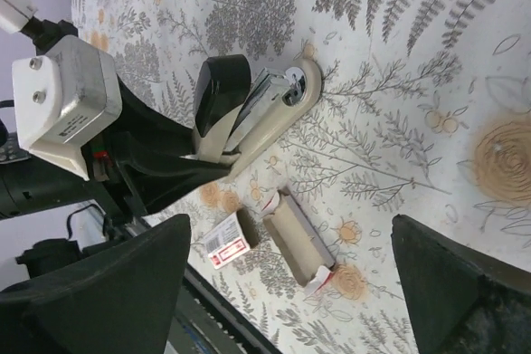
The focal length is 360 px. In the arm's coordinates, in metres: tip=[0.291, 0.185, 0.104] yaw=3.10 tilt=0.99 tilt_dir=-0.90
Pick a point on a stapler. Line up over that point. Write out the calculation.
Stapler: at (258, 106)
Spot straight below the gripper: (406, 186)
Error right in the picture ≈ -0.101 m
Error up in the picture ≈ 0.050 m
Picture right, in the arm's axes = (cos(yaw), sin(yaw)) = (cos(3.10), sin(3.10)) = (-0.999, 0.042)
Picture up, in the arm's axes = (-sin(yaw), cos(yaw)) = (-0.042, -0.999)
Move = error right × picture right + error up × picture up = -0.101 × (-0.999, 0.042) + 0.050 × (-0.042, -0.999) = (0.099, -0.054) m
New position = tip + move = (0.291, 0.185) + (0.099, -0.054) = (0.390, 0.131) m
Length of the move = √(0.099² + (-0.054)²) = 0.113 m
Lined up to begin with (within 0.02 m)? 0.113 ≥ 0.02, so no
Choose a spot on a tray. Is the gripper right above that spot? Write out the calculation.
Tray: at (294, 238)
Spot straight below the gripper: (406, 186)
Error right in the picture ≈ -0.096 m
Error up in the picture ≈ -0.058 m
Picture right, in the arm's axes = (cos(yaw), sin(yaw)) = (cos(3.10), sin(3.10)) = (-0.999, 0.042)
Picture up, in the arm's axes = (-sin(yaw), cos(yaw)) = (-0.042, -0.999)
Move = error right × picture right + error up × picture up = -0.096 × (-0.999, 0.042) + (-0.058) × (-0.042, -0.999) = (0.098, 0.054) m
New position = tip + move = (0.291, 0.185) + (0.098, 0.054) = (0.389, 0.239) m
Length of the move = √(0.098² + 0.054²) = 0.112 m
Lined up (within 0.02 m)? 0.112 ≥ 0.02, so no
